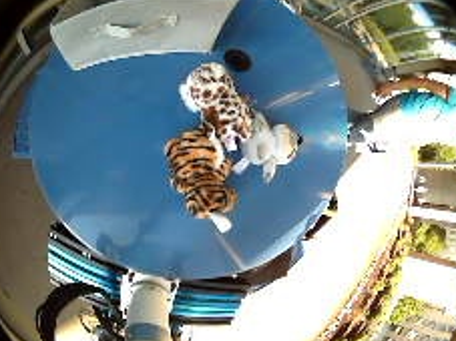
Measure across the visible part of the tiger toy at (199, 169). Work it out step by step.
Physical size ≈ 16.6 cm
Edges: (181, 135), (230, 228)
Apparent size = √((230 − 181)² + (228 − 135)²) = 105 px
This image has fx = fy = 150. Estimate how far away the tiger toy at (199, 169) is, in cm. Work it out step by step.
Depth = focal length × physical size ÷ apparent size = 150 × 16.6 ÷ 105 = 23.7 cm
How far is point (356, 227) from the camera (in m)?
2.771
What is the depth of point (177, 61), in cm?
25.3
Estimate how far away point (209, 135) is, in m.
0.227
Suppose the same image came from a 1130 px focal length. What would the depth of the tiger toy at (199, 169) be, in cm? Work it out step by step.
Depth = focal length × physical size ÷ apparent size = 1130 × 16.6 ÷ 105 = 178.6 cm
